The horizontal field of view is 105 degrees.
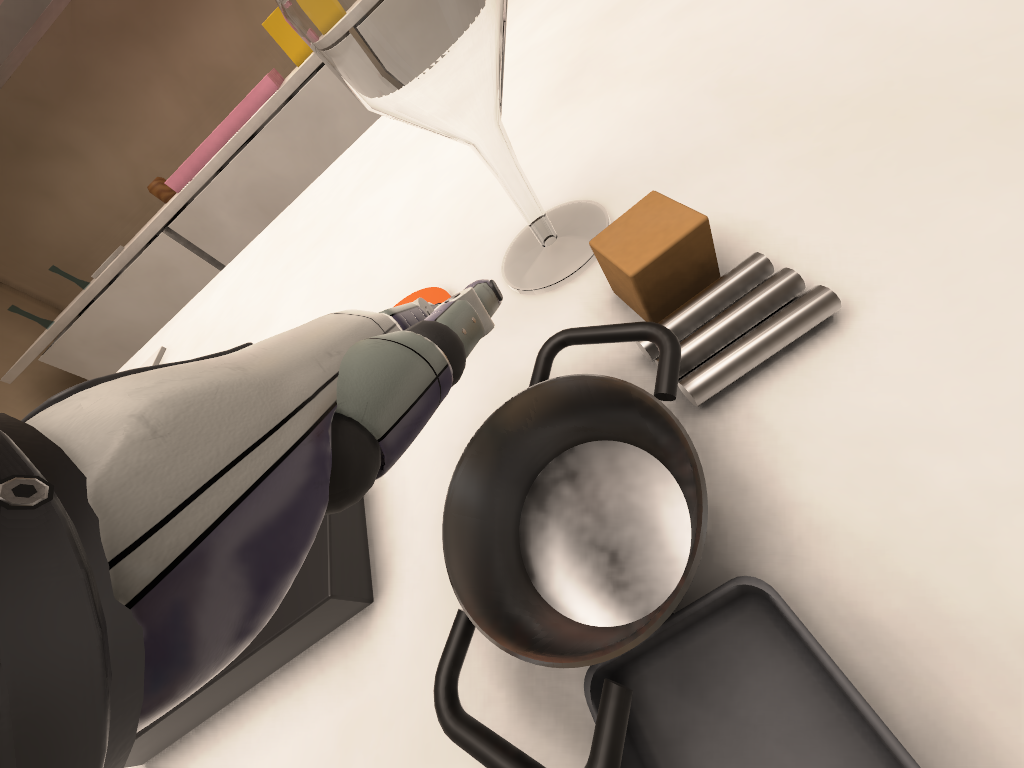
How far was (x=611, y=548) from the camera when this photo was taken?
7.56 inches

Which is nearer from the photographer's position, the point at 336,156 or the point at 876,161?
the point at 876,161

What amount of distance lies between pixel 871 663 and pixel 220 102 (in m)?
3.36

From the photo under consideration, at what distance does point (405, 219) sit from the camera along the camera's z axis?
0.58m

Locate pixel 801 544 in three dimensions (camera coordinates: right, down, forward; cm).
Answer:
(11.8, 6.5, 15.9)

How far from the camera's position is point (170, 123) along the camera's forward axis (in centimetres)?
230.3

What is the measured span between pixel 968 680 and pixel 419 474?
275 millimetres

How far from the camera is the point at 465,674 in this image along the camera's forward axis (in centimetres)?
20.4

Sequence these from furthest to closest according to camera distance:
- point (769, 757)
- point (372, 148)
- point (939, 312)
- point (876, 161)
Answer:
point (372, 148) → point (876, 161) → point (939, 312) → point (769, 757)

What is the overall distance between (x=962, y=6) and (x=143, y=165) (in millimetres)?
3479

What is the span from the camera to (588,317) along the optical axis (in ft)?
0.93

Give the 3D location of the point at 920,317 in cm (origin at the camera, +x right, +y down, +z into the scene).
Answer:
(18.4, -3.0, 17.7)

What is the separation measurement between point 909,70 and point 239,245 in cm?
247.2

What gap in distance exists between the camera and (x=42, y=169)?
2.25 metres

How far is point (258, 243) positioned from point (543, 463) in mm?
1182

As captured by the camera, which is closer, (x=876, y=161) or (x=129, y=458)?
(x=129, y=458)

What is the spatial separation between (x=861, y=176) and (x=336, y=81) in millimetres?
2178

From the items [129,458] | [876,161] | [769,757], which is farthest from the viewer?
[876,161]

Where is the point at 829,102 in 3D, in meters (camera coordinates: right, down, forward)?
(0.216, -0.191, 0.266)

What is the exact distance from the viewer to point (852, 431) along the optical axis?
0.17 meters

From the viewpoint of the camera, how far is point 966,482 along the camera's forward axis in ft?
0.47

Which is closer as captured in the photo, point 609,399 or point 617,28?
point 609,399

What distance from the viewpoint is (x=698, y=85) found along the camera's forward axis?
35.6 centimetres
